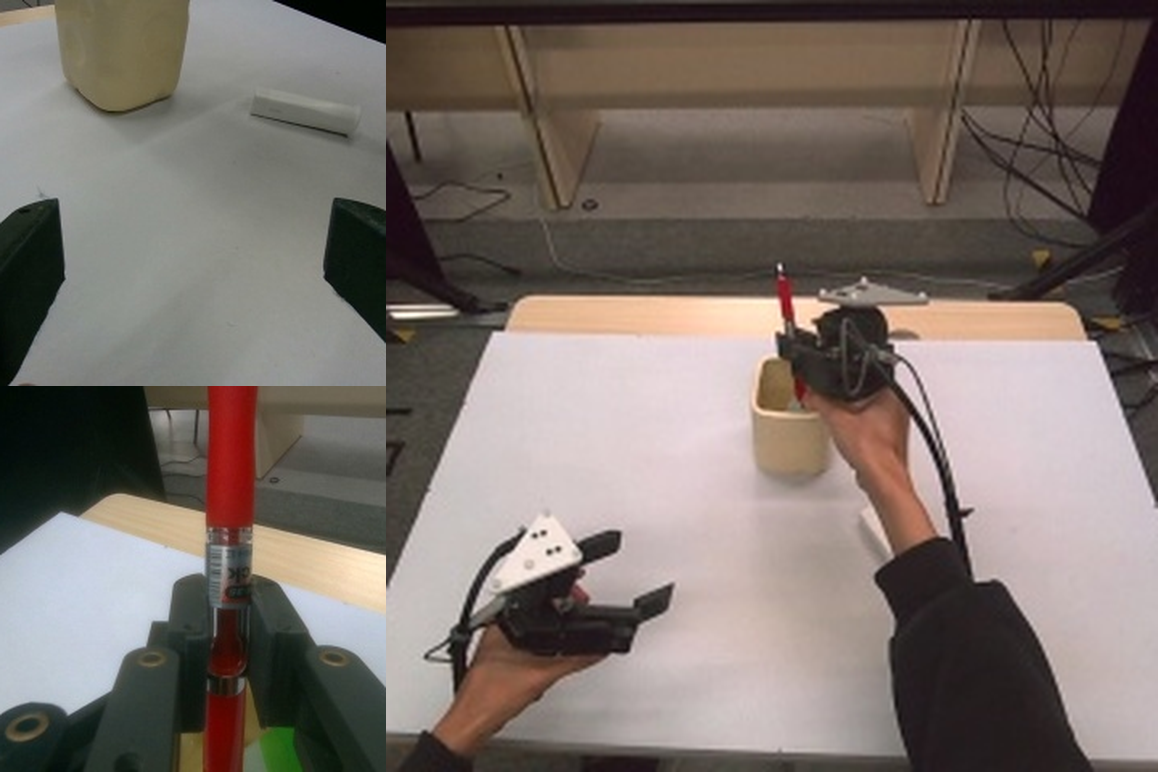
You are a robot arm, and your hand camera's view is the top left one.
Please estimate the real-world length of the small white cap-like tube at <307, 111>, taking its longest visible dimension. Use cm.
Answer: 9 cm.
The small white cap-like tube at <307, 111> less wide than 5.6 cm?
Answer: Yes.
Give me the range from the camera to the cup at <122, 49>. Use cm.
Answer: 24 cm.
